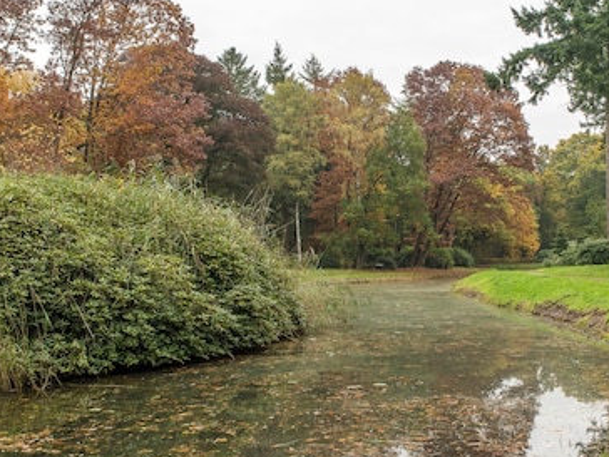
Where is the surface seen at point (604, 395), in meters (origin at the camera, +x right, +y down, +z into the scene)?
(3.93, 2.19, 8.41)

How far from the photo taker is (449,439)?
665 cm

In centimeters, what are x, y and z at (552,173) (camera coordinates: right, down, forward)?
(2381, -528, 6248)

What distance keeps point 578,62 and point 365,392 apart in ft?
70.1

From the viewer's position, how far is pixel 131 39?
23400mm

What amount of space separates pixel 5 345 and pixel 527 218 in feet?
159

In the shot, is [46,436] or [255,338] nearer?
[46,436]

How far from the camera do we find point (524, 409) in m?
7.83

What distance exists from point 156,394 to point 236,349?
340cm

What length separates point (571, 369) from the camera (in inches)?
402

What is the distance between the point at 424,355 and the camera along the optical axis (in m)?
11.6

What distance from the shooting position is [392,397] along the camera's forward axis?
27.8 ft

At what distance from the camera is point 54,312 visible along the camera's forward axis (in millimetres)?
10051

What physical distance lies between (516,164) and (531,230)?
457 inches

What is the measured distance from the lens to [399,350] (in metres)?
12.2

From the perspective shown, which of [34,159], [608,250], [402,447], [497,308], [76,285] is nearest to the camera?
[402,447]

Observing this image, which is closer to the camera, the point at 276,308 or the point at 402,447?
the point at 402,447

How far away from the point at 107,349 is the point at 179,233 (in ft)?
8.76

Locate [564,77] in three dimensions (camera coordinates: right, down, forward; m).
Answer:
(10.59, -6.12, 26.64)

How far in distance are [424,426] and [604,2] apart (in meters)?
22.6

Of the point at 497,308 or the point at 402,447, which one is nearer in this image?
the point at 402,447

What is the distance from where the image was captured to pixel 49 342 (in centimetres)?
979

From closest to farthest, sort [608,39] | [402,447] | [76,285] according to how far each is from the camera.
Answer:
[402,447] < [76,285] < [608,39]
